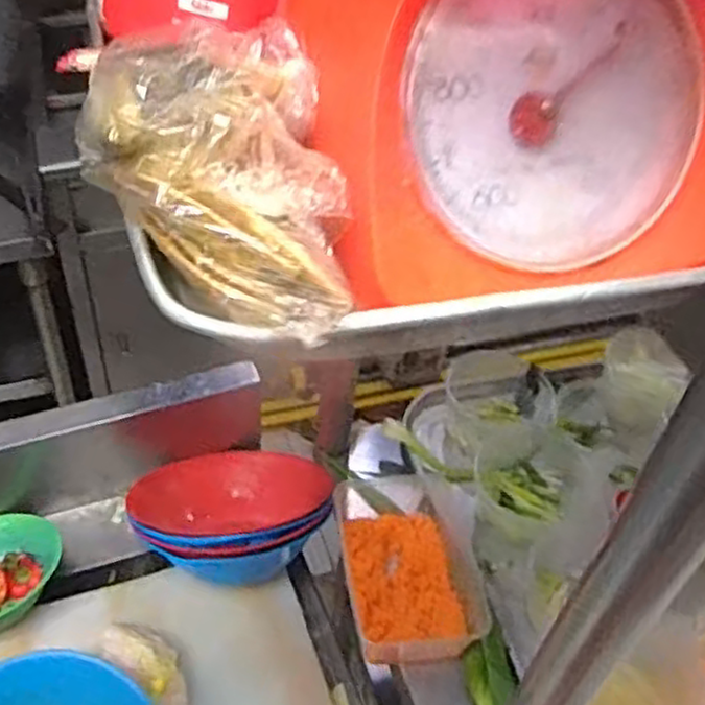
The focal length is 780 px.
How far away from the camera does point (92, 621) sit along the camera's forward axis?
2.576ft

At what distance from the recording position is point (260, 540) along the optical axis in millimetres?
755

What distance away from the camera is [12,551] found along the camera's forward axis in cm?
81.0

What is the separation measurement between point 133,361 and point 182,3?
1.359m

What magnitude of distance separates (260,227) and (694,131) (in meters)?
0.151

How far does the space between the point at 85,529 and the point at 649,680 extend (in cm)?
59.5

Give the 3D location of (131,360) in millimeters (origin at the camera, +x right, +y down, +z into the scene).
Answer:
(-468, 18, 1600)

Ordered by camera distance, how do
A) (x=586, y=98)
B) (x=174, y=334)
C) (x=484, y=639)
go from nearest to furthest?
(x=586, y=98) < (x=484, y=639) < (x=174, y=334)

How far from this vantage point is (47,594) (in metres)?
0.805

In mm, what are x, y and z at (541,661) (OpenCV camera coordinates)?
(108, 181, 468)

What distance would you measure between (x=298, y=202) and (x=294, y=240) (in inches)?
0.51

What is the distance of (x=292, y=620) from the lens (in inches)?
31.32

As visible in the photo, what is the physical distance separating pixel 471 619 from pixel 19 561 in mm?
473

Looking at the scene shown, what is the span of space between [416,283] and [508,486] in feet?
1.990

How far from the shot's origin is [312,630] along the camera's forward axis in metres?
0.818

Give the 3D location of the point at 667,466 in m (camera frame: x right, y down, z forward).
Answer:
(0.121, 0.045, 0.321)

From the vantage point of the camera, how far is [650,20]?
0.894 ft

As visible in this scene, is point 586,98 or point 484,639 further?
point 484,639

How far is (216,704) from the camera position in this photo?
2.452 ft

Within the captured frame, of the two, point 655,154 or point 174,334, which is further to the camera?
point 174,334

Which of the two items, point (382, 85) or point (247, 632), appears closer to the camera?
point (382, 85)

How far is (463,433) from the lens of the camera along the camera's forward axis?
2.929 feet

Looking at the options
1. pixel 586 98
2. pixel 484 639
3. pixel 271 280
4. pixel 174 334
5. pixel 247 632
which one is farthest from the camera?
pixel 174 334
